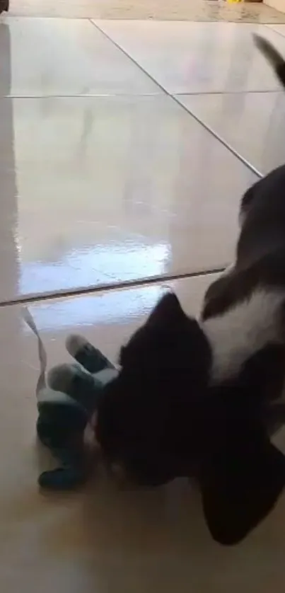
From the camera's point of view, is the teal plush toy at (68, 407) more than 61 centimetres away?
Yes.
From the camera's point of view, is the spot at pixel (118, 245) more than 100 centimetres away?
Yes.
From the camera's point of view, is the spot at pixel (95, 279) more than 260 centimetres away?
No.
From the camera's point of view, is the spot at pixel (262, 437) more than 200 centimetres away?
No.
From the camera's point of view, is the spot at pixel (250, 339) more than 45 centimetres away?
Yes.
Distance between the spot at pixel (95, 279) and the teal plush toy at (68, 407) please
12.3 inches.
